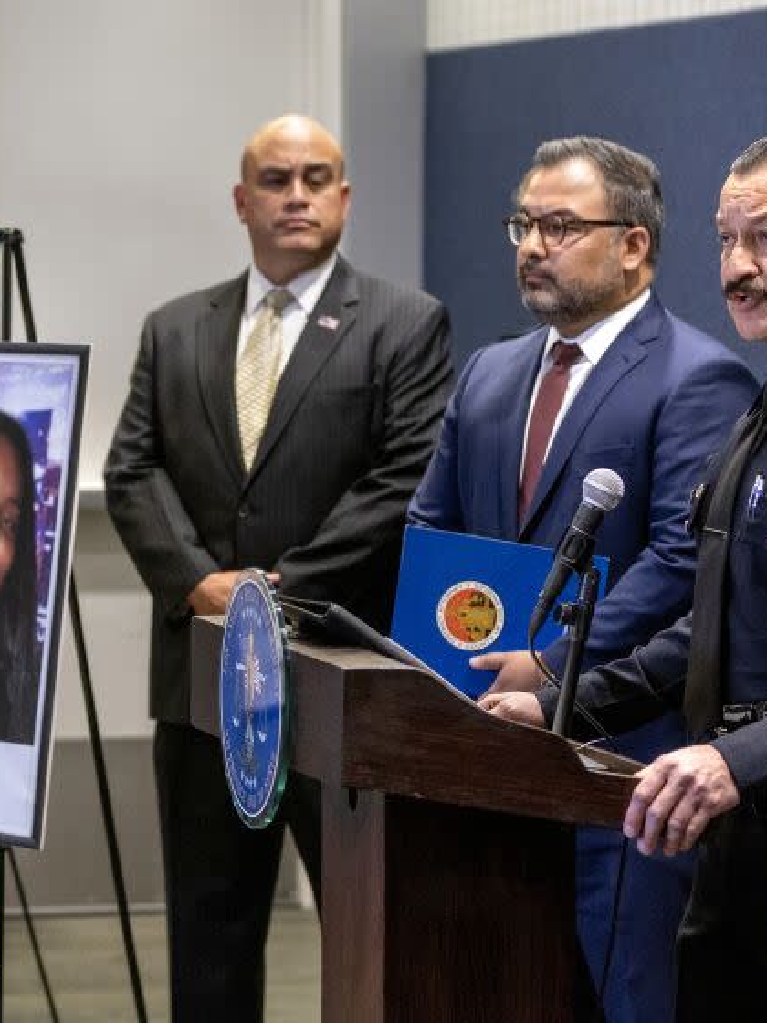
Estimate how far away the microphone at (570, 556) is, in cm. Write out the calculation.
Edges: (612, 470), (527, 639)
Actual span across the line of sight ≈ 21.0 cm
Span in the image = √((612 - 527)² + (639 - 470)²) = 189 px
Focal length ≈ 4220 px
Depth = focal length · actual span / span in the image = 4220 · 21.0 / 189 = 468.9 cm
